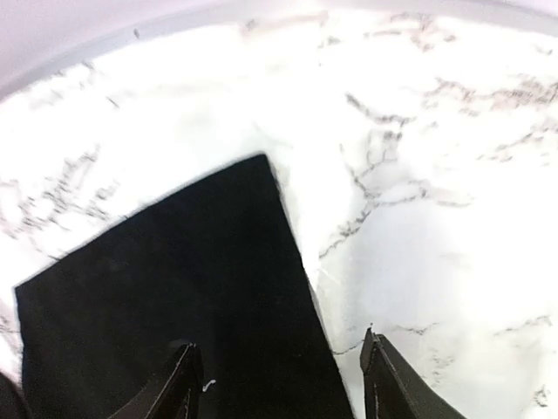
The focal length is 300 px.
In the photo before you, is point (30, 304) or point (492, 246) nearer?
point (492, 246)

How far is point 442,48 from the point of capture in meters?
0.102

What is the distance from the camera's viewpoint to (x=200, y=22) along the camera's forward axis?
0.451 ft

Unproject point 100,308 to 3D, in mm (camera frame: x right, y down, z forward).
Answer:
(-85, 50, 128)

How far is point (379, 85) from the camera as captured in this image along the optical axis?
0.353 ft

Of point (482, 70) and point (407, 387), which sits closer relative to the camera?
point (407, 387)

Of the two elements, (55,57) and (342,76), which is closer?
(342,76)

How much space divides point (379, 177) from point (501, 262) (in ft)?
0.191

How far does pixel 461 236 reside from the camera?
0.307 ft

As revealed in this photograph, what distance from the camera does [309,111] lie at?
0.114m

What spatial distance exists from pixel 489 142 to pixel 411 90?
38 millimetres

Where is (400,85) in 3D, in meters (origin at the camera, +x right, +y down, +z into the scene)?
(0.051, -0.049, 0.105)

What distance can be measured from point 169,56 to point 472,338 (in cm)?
18.7

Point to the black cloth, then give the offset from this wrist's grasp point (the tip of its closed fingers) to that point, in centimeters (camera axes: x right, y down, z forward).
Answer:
(174, 279), offset (-4.2, -2.1, 2.6)

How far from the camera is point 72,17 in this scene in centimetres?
14.4

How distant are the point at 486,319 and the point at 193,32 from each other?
18.5 centimetres

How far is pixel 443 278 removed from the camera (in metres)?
0.094

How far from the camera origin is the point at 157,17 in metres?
0.151
